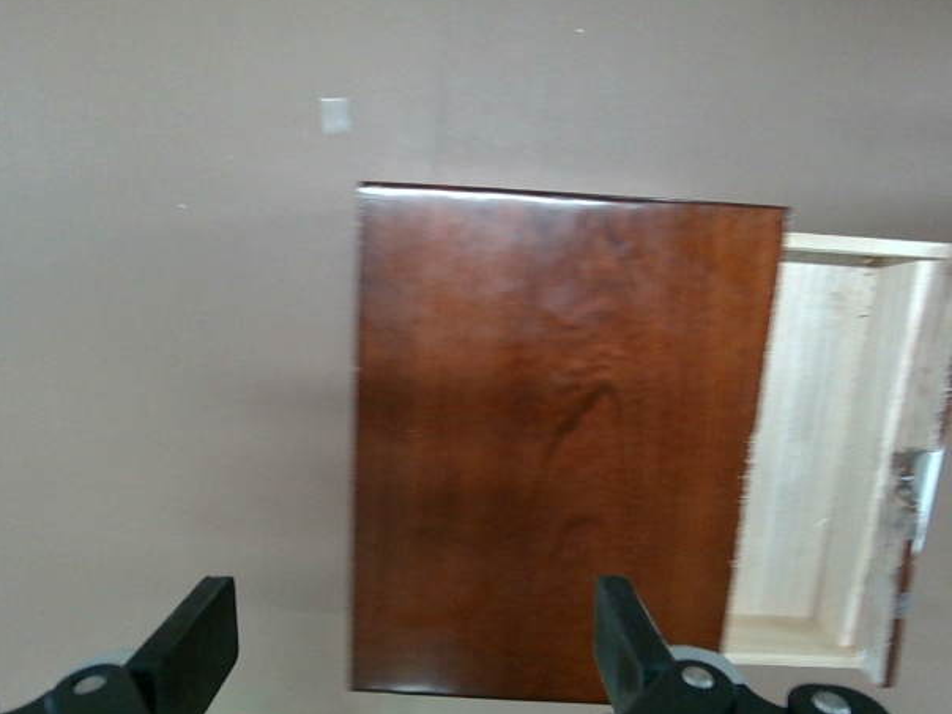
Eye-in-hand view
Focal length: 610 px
Question: Moving the dark wooden box at (565, 434) toward the drawer at (826, 448): is that a move to the left or to the right in this view?
Options: left | right
Answer: right

Question: Would 640 millimetres of travel straight ahead put the fingertips short of the drawer at (826, 448)?
Options: Yes | No
Answer: No

Question: Will the fingertips stop short of the dark wooden box at (565, 434) if the gripper is pushed forward 380 millimetres?
Options: Yes | No
Answer: No

